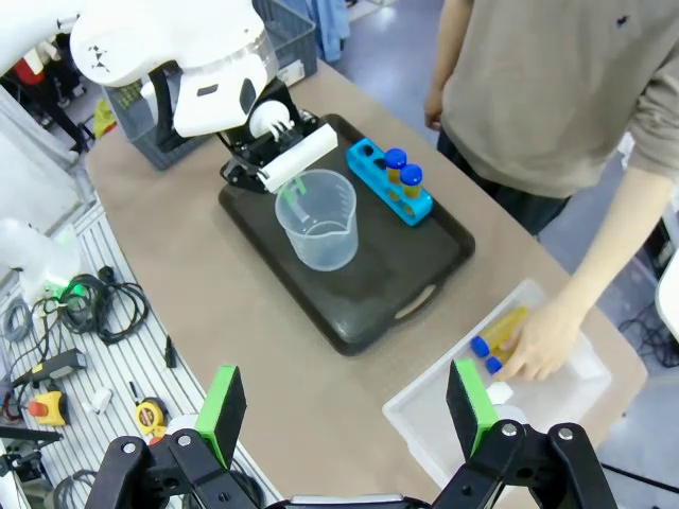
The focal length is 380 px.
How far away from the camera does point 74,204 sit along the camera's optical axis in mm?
1789

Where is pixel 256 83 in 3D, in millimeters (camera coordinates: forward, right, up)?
(313, -75, 159)

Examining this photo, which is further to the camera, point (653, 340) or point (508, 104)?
point (653, 340)

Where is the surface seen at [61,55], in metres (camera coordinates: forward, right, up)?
(1.287, -1.324, 0.975)

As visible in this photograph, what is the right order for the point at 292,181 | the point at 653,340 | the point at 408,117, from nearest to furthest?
1. the point at 292,181
2. the point at 653,340
3. the point at 408,117

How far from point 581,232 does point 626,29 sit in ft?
4.794

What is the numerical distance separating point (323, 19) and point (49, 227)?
6.031ft

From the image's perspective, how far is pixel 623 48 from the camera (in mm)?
343

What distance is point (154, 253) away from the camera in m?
0.686

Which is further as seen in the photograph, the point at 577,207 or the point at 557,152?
the point at 577,207

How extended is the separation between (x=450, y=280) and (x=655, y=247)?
4.345 feet

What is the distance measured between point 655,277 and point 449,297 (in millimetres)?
1397

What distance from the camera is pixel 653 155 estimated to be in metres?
0.389

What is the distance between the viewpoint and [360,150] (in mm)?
651

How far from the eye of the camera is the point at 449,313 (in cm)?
59.3

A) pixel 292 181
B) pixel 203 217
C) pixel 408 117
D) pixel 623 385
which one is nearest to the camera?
pixel 292 181

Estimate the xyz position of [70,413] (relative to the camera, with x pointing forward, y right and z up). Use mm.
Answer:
(717, -651, -366)

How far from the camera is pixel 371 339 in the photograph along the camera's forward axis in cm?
56.3

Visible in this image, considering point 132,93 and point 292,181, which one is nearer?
point 292,181

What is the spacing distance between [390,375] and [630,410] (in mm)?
1435

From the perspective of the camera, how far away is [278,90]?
337mm

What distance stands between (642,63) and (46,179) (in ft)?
7.383

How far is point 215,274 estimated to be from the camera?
0.657m
